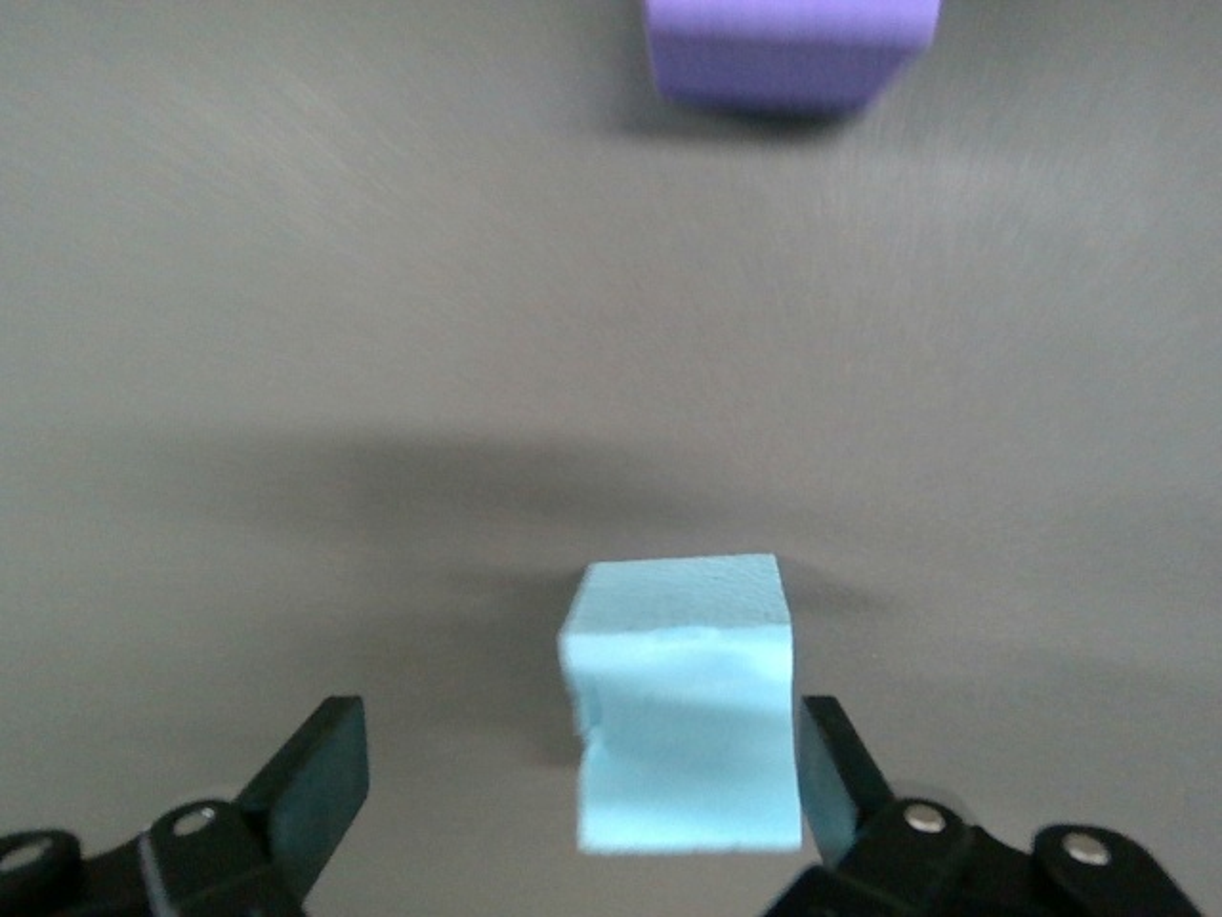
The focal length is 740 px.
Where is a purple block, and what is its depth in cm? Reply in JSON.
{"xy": [793, 42], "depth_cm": 17.4}
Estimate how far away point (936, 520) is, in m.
0.233
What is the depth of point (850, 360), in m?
0.227
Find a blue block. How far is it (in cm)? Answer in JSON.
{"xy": [686, 726], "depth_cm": 17.7}
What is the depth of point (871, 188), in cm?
21.8
